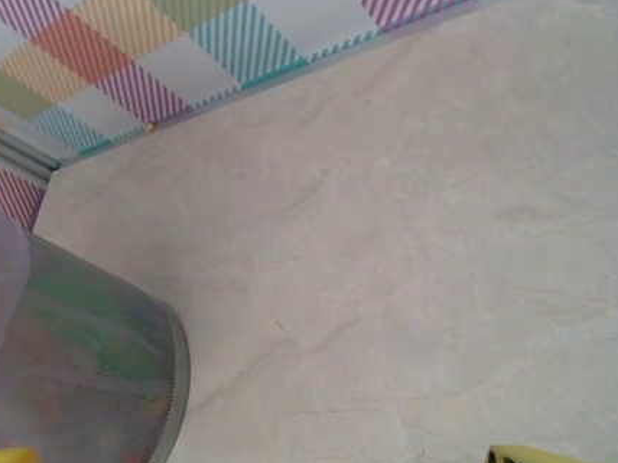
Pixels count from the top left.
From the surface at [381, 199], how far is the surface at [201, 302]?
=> 193 millimeters
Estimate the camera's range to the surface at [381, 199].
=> 442 millimeters
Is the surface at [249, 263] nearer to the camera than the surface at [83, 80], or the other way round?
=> the surface at [249, 263]
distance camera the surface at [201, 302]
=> 517 millimeters
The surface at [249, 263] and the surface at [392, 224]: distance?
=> 140 millimeters
